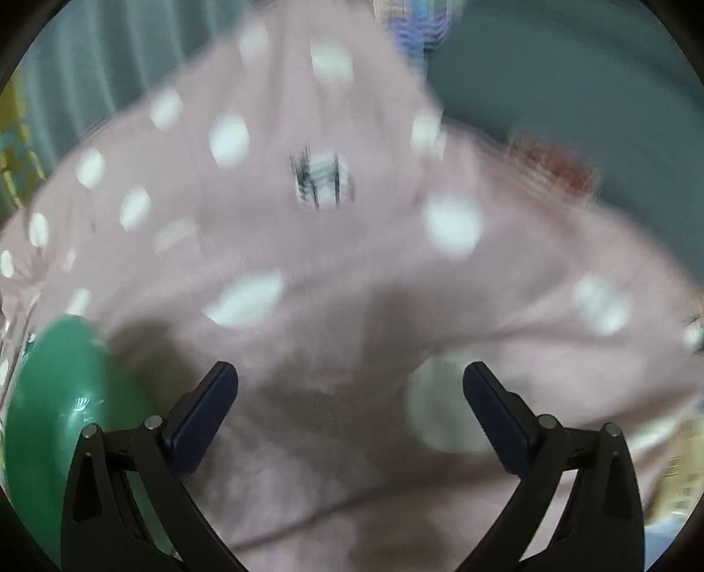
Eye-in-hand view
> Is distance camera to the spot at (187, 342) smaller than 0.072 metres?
no
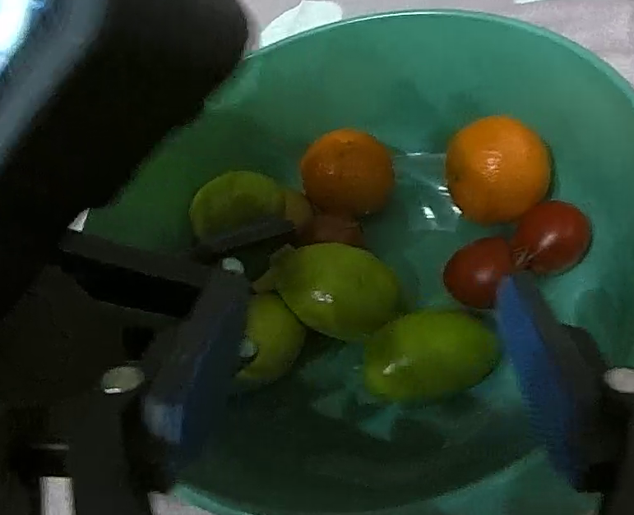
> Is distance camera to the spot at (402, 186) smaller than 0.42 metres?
yes
